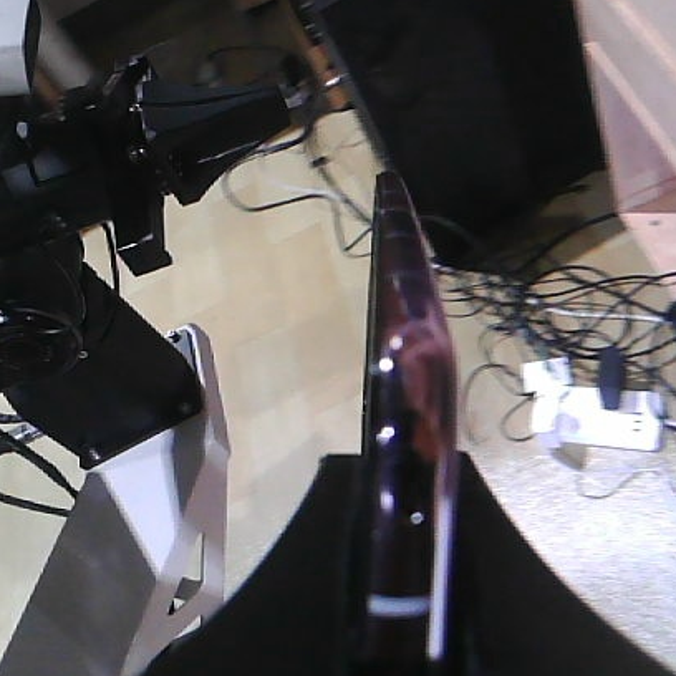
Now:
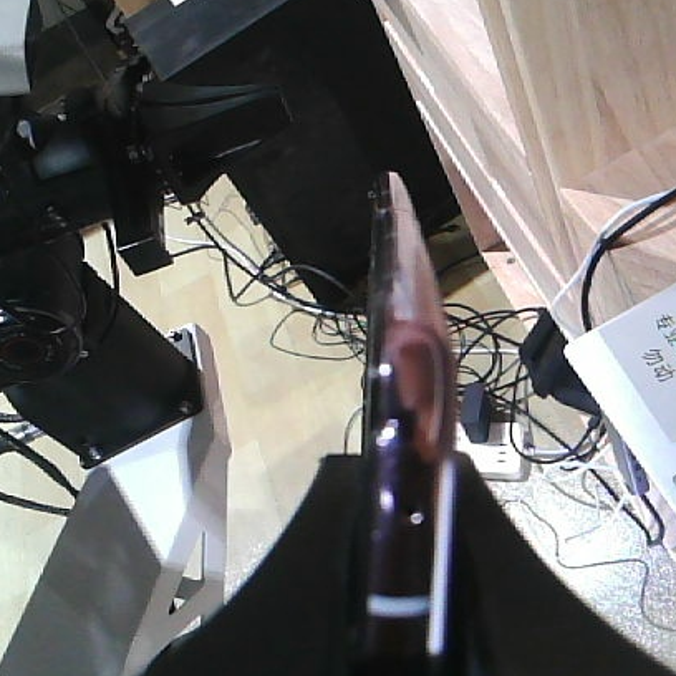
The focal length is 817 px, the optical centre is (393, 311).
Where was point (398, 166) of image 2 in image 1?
[541, 115]
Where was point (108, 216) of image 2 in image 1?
moved
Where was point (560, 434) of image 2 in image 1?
out of view
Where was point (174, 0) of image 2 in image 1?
out of view
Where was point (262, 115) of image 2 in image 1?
moved
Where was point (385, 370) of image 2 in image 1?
moved
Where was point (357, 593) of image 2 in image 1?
on the gripper
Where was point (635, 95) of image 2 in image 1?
out of view
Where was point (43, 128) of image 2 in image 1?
moved
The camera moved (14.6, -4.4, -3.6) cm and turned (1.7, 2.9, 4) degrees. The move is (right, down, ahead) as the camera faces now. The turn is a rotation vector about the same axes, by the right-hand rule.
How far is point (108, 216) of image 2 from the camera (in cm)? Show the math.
Match in image 1: it moved, so can't triangulate
Depth ≈ 42.2 cm
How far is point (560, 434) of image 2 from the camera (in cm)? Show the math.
Match in image 1: out of view, so can't triangulate
Depth ≈ 126.7 cm
